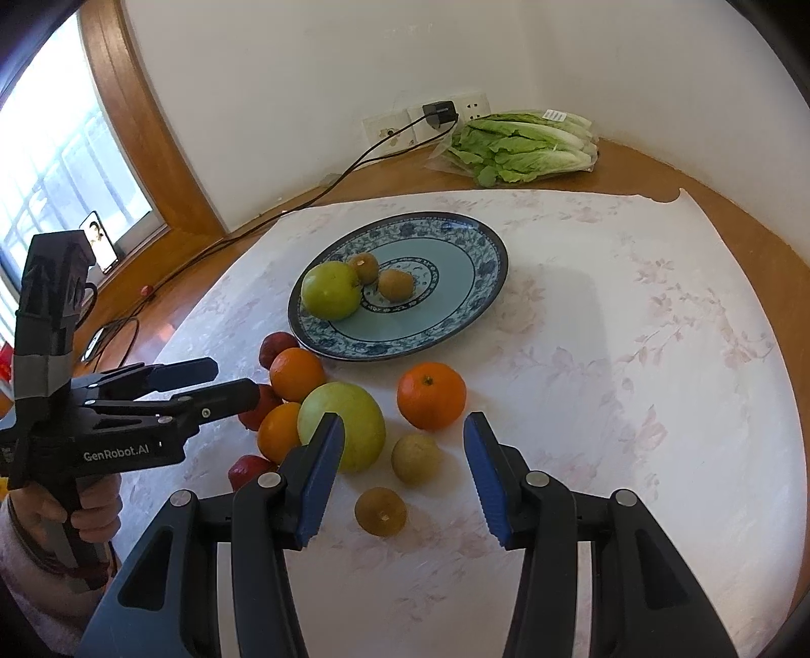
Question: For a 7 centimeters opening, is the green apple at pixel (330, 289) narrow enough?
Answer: Yes.

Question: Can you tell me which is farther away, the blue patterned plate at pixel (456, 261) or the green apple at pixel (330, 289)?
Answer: The blue patterned plate.

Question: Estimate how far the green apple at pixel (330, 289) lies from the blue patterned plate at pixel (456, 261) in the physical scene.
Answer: About 10.4 centimeters.

